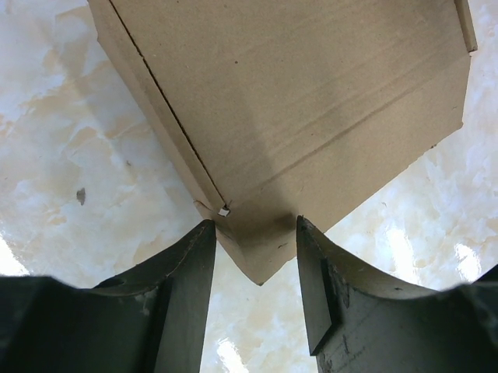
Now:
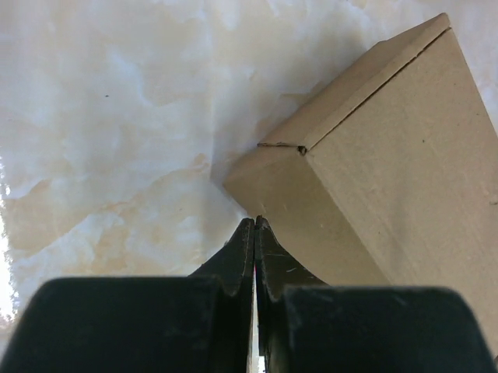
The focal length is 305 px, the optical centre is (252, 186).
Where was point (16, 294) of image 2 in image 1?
out of view
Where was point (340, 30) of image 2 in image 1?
out of view
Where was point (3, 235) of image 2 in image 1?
out of view
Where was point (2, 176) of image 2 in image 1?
out of view
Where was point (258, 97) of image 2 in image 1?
[29, 29]
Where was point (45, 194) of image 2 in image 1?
out of view
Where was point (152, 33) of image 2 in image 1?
out of view
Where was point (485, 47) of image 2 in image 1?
out of view
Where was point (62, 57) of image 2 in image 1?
out of view
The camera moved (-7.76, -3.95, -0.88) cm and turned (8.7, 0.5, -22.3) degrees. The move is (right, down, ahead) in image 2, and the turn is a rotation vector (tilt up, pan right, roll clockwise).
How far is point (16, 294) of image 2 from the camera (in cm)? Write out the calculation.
Same point in image 1: out of view, so can't triangulate
Depth ≈ 13.7 cm
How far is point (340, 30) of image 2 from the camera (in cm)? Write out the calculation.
Same point in image 1: out of view, so can't triangulate
Depth ≈ 17.2 cm
